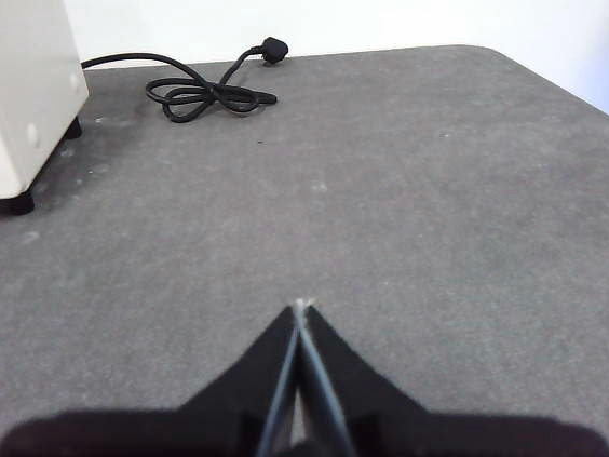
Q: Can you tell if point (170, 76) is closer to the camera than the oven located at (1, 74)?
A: no
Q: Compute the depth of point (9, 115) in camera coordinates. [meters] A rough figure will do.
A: Maybe 0.34 meters.
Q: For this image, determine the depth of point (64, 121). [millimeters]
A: I'd say 436 millimeters.
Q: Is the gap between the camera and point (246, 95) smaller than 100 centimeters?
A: yes
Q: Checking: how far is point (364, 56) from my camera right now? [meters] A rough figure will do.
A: It's 0.73 meters away.
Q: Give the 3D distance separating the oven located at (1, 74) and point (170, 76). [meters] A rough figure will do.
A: Best guess: 0.35 meters.
